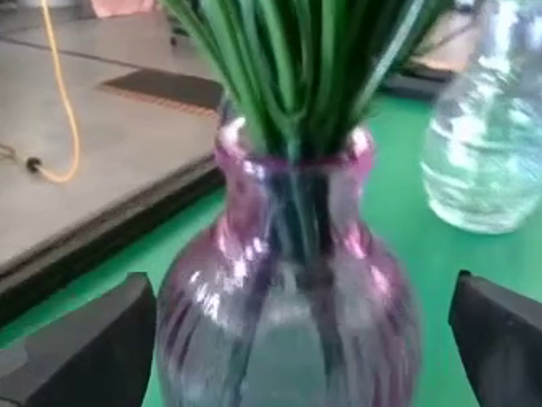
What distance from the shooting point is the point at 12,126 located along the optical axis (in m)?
2.768

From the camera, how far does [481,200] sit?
295 mm

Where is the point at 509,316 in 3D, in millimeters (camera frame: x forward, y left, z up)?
(86, -39, -19)

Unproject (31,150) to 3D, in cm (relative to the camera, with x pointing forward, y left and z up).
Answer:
(249.9, 116.4, 25.7)

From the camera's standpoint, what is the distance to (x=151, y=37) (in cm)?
459.3

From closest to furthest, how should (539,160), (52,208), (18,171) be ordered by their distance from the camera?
1. (539,160)
2. (52,208)
3. (18,171)

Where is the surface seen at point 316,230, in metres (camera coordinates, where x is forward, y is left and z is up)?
(0.083, -0.007, -0.004)

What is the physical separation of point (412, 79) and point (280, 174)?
0.502 metres

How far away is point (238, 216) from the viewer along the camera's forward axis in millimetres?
87

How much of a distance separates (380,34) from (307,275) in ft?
0.125

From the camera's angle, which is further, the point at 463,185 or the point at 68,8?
the point at 68,8

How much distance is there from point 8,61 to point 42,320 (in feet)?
13.893

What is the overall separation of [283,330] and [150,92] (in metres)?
3.347

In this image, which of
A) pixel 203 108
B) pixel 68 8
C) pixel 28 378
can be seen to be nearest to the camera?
pixel 28 378

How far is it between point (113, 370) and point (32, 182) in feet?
7.725

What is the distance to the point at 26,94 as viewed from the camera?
10.683 feet

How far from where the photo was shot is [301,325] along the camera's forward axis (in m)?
0.083

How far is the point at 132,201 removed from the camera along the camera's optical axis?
311 millimetres

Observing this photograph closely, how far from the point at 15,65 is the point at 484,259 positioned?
4174 millimetres

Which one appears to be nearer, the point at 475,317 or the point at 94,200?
the point at 475,317

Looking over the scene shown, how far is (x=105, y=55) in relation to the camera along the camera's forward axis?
404.7 cm

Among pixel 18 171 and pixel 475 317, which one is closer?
pixel 475 317

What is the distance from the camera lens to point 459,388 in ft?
0.675
